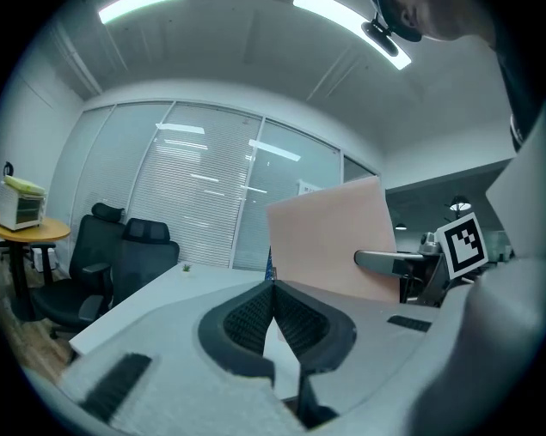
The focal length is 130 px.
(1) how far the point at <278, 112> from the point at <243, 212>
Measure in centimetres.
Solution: They're about 127.2 centimeters apart.
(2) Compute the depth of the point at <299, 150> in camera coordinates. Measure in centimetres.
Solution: About 136.0 centimeters.
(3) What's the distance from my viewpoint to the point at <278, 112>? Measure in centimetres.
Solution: I'd say 130.7 centimeters.
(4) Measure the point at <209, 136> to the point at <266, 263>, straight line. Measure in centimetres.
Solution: It's about 137.1 centimeters.
